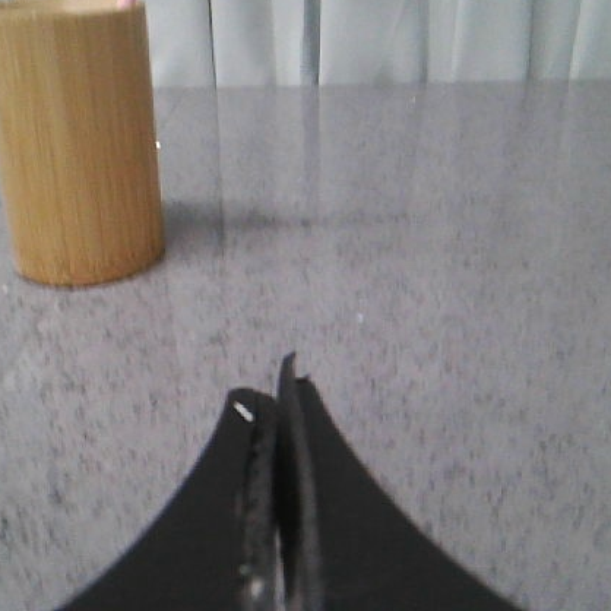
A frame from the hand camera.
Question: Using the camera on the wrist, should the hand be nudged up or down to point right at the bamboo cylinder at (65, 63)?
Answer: Up

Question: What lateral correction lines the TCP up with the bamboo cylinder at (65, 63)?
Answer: 9.1 centimeters left

